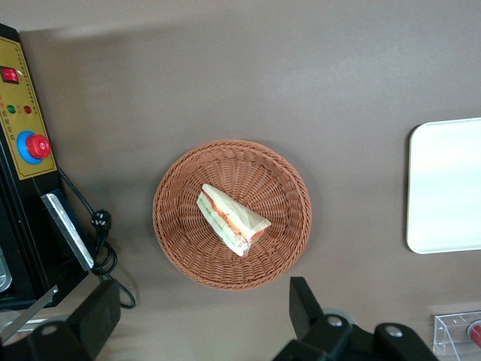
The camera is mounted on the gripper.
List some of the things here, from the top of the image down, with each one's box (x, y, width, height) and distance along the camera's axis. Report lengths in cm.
black yellow control box: [0, 25, 86, 284], 47.0 cm
white tray: [407, 118, 74, 135], 57.5 cm
red cylindrical object: [26, 134, 25, 25], 51.2 cm
brown wicker basket: [153, 140, 159, 150], 56.6 cm
wrapped sandwich: [197, 184, 74, 72], 49.6 cm
clear plastic box: [433, 311, 48, 50], 64.4 cm

